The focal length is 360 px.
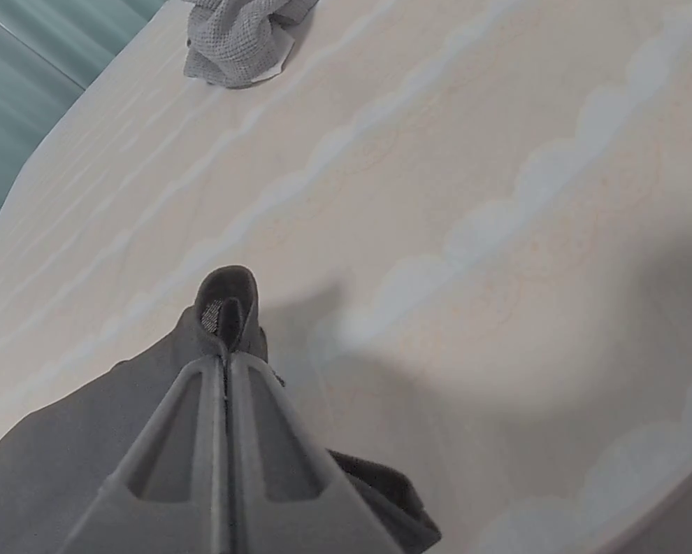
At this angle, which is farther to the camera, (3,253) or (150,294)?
(3,253)

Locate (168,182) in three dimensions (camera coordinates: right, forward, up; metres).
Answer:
(-0.125, 0.231, 0.064)

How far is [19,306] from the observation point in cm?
29.6

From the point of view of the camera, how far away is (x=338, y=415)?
0.117 m

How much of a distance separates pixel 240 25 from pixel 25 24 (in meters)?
1.531

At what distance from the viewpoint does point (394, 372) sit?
115 mm

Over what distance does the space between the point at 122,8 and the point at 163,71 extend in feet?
3.627

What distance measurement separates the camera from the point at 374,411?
113mm

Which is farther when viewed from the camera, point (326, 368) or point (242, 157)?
point (242, 157)

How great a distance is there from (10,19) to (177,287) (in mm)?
1634

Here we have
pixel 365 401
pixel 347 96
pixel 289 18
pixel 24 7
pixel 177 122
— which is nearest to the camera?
pixel 365 401

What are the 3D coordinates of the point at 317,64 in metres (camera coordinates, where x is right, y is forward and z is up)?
(-0.011, 0.197, 0.126)

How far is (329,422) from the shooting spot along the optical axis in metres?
0.117

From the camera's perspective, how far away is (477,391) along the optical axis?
0.334ft

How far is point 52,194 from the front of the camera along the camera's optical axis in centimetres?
43.4

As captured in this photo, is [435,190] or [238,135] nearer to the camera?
[435,190]

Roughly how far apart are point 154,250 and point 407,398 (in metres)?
0.169

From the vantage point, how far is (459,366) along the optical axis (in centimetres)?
10.7

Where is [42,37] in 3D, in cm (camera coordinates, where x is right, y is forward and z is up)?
(-117.0, 87.4, 92.2)

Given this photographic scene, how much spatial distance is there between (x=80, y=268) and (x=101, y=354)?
0.113 meters

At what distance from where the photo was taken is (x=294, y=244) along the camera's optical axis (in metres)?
0.153

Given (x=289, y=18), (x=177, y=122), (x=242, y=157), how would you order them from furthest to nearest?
1. (x=177, y=122)
2. (x=289, y=18)
3. (x=242, y=157)

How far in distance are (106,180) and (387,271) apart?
12.88 inches
